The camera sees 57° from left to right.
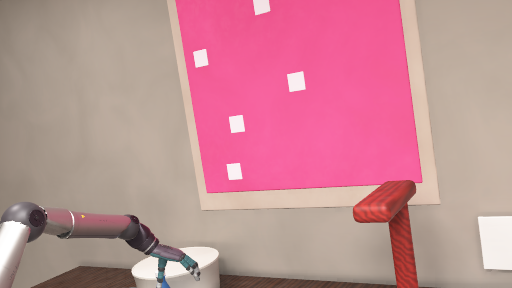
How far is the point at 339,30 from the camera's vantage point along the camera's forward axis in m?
1.716

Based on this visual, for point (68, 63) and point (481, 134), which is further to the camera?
point (68, 63)

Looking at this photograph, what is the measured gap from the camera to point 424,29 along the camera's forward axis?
5.177 feet

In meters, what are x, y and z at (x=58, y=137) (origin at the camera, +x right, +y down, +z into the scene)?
(-1.081, -0.036, 2.604)

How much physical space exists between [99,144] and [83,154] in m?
0.141

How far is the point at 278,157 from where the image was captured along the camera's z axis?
191.7 centimetres

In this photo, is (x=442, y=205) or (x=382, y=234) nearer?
(x=442, y=205)

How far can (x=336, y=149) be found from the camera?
1787 mm

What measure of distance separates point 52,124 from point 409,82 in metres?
1.921

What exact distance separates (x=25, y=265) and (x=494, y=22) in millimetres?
2843

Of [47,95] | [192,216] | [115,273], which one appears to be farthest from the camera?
[47,95]

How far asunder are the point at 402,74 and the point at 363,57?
15.0 centimetres

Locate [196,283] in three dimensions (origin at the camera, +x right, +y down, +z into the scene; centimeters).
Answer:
(-23.2, 54.3, 185.3)

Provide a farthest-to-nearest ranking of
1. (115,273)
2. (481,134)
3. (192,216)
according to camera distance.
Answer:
(115,273)
(192,216)
(481,134)

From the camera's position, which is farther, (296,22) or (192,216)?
(192,216)

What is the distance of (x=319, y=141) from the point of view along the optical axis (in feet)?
5.961

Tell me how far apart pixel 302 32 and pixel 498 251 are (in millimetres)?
1014

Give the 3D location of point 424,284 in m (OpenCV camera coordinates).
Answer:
(0.602, 0.502, 1.699)

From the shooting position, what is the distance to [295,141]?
186.9 cm

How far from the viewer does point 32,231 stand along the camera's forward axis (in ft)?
3.627

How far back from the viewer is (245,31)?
191.1 centimetres

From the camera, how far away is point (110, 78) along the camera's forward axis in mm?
2340

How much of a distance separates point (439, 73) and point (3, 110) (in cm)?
244.8
